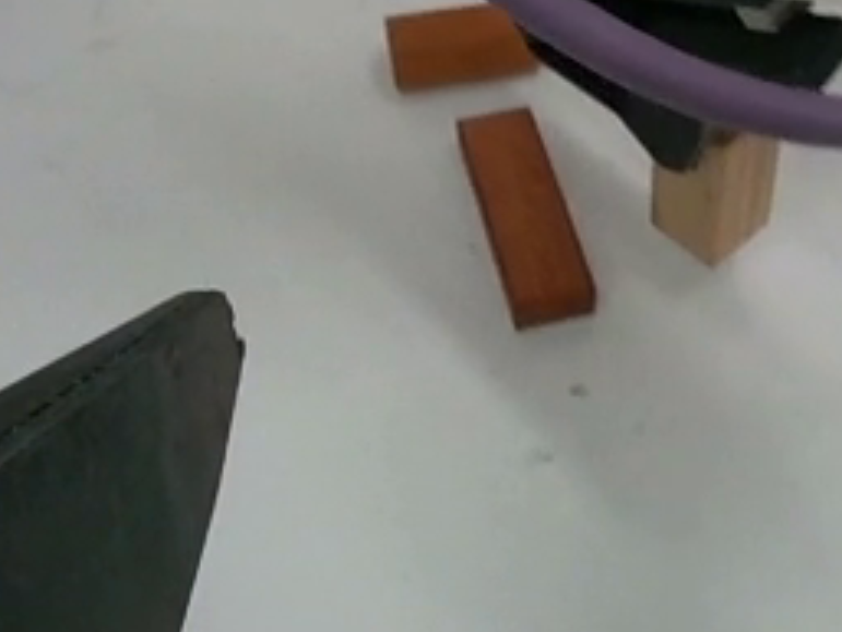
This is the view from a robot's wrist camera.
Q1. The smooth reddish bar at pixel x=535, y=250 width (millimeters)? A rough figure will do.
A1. 29

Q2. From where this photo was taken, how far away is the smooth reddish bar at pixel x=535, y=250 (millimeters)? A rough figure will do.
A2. 450

